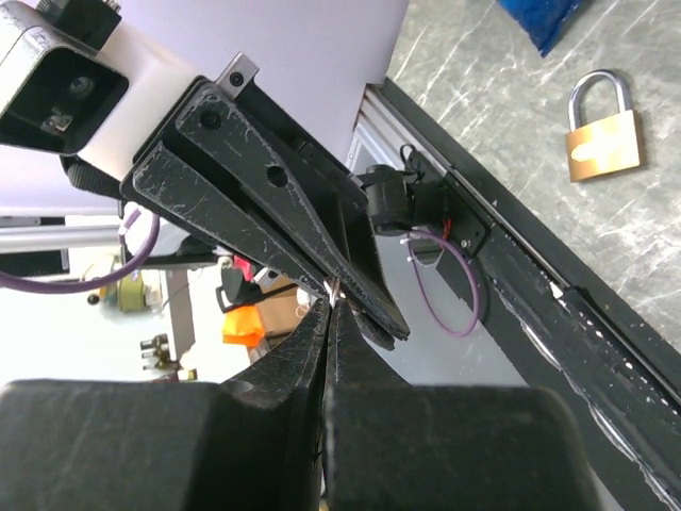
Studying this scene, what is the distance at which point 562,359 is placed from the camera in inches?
17.98

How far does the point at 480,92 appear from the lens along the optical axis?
21.17 inches

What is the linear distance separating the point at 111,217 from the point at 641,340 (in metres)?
0.867

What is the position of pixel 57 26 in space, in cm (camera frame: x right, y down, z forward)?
(-9.7, -7.6, 13.8)

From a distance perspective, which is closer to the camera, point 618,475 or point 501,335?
point 618,475

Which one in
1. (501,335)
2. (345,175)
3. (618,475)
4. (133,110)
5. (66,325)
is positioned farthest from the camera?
(66,325)

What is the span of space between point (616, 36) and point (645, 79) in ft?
0.172

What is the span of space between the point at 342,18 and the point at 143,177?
24.18 inches

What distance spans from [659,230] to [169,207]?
0.399 metres

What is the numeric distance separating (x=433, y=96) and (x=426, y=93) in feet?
0.065

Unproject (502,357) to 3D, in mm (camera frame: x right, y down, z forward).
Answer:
(197, 132, 531)

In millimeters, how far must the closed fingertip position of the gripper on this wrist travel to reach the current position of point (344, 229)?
52

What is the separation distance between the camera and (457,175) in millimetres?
593

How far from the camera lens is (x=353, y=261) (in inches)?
7.69

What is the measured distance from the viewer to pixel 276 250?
0.173 meters

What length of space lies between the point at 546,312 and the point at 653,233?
0.142 metres

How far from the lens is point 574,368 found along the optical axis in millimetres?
446

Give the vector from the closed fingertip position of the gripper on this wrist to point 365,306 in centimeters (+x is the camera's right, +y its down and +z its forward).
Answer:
(1.2, 0.2, 1.6)

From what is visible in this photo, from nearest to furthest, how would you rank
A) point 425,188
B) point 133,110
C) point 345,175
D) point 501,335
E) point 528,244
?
point 133,110, point 345,175, point 528,244, point 501,335, point 425,188

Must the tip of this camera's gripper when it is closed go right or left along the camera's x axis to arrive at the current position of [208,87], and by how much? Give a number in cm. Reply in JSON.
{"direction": "left", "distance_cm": 5.0}

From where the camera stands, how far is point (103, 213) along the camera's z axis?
0.801 metres

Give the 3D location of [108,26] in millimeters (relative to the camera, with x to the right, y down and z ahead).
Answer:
(-88, -83, 152)

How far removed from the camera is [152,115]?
170 millimetres

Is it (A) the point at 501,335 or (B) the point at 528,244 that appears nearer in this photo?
(B) the point at 528,244

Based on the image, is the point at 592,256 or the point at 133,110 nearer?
the point at 133,110

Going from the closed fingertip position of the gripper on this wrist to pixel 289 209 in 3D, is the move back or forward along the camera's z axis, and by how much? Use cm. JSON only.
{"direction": "forward", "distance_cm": 2.1}

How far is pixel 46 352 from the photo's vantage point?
2.677 m
